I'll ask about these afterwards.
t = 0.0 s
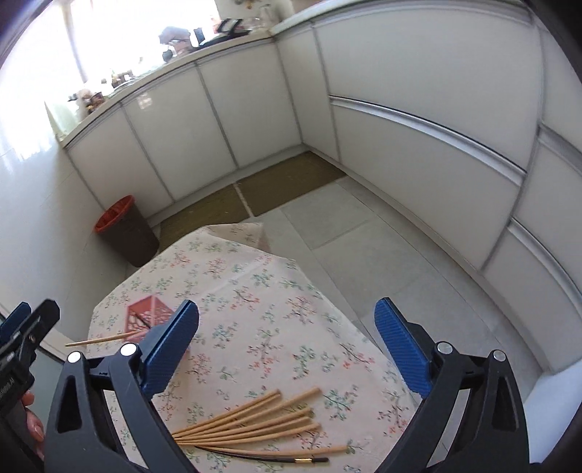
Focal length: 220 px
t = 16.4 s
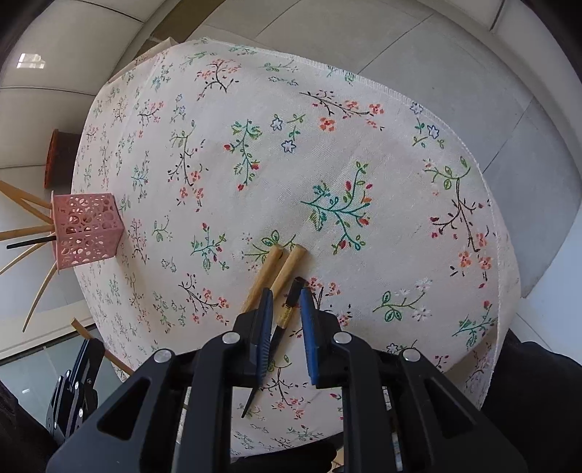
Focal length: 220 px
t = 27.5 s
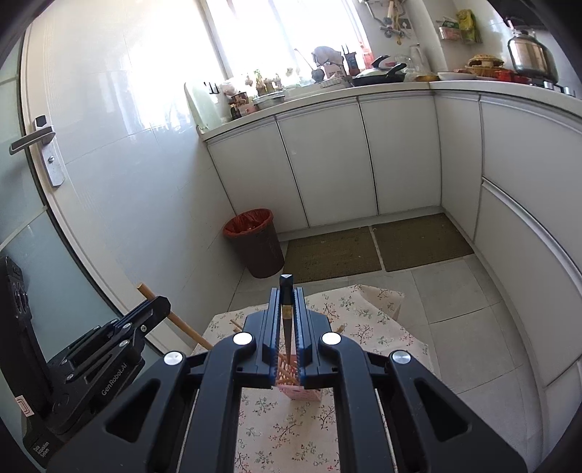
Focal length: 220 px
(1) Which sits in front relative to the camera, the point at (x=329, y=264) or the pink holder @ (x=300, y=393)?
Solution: the pink holder @ (x=300, y=393)
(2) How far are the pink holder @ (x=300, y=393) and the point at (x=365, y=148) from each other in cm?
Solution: 103.2 cm
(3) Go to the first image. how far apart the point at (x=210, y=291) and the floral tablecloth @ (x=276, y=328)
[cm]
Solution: 16.7 cm
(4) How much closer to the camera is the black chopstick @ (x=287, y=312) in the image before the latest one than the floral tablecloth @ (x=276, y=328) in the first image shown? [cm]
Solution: 18.2 cm
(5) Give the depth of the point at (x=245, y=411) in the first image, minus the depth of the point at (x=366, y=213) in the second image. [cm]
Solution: 12.1 cm
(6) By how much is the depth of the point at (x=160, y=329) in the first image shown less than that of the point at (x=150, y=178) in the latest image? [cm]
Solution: 61.0 cm
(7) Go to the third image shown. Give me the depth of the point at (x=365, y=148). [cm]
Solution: 98.3 cm
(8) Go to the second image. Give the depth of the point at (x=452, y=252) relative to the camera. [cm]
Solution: 10.8 cm
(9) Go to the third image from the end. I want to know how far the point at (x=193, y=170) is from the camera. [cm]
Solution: 107.7 cm
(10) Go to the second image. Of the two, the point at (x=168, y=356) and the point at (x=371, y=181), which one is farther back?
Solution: the point at (x=371, y=181)
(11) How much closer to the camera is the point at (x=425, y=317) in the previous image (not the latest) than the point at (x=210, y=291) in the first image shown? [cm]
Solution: 30.4 cm
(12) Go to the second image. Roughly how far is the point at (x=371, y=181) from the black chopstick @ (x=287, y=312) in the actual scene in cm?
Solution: 10.6 cm
